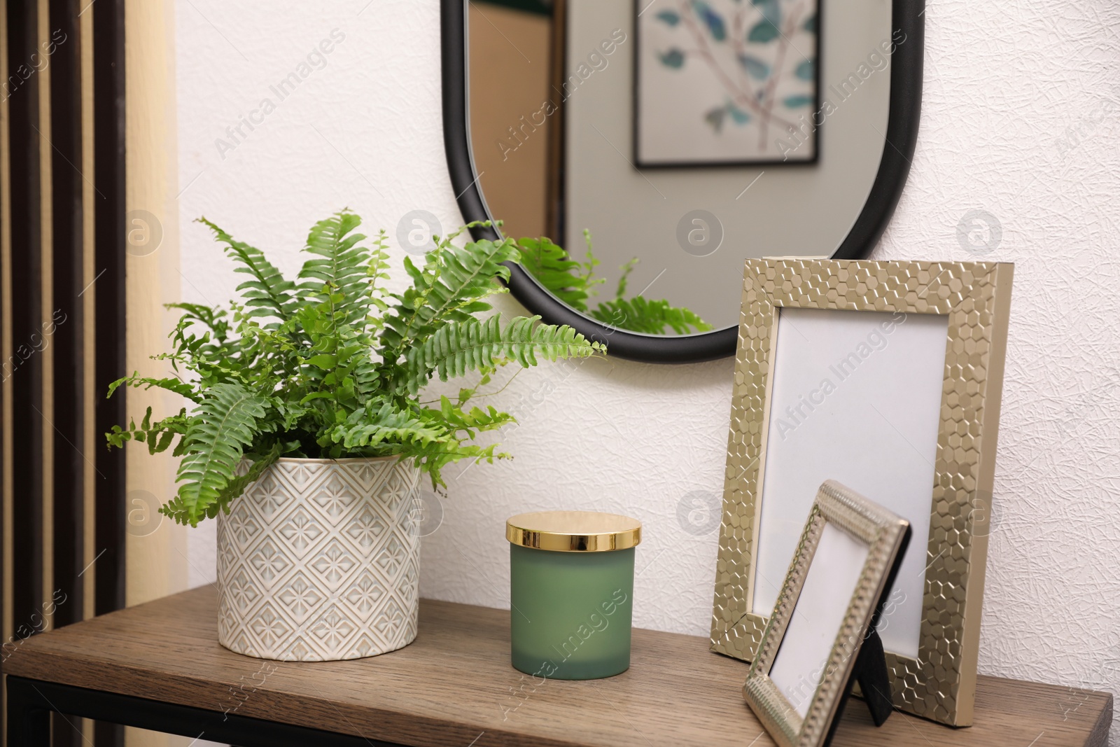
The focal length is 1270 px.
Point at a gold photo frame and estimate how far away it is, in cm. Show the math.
Location: (950, 467)
Edges: (869, 262), (896, 706)
Size in the image = √((896 − 869)² + (706 − 262)²) = 445 px
Actual size ≈ 25.5 cm
Distance = focal length × actual size ÷ size in the image = 1270 × 25.5 ÷ 445 = 72.8 cm
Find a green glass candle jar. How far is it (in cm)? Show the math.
Location: (570, 594)
Edges: (570, 679), (572, 511)
Size in the image = √((572 − 570)² + (679 − 511)²) = 168 px
Actual size ≈ 10.4 cm
Distance = focal length × actual size ÷ size in the image = 1270 × 10.4 ÷ 168 = 78.6 cm
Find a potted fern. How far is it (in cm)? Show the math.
Location: (332, 429)
Edges: (238, 651), (446, 237)
Size in the image = √((446 − 238)² + (651 − 237)²) = 463 px
Actual size ≈ 29.5 cm
Distance = focal length × actual size ÷ size in the image = 1270 × 29.5 ÷ 463 = 80.9 cm
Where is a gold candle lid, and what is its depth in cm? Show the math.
Location: (574, 531)
Edges: (505, 528), (641, 532)
Size in the image = √((641 − 505)² + (532 − 528)²) = 136 px
Actual size ≈ 8.4 cm
Distance = focal length × actual size ÷ size in the image = 1270 × 8.4 ÷ 136 = 78.4 cm
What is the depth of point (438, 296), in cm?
83.6
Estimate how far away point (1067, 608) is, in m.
0.791
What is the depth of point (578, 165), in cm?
90.1
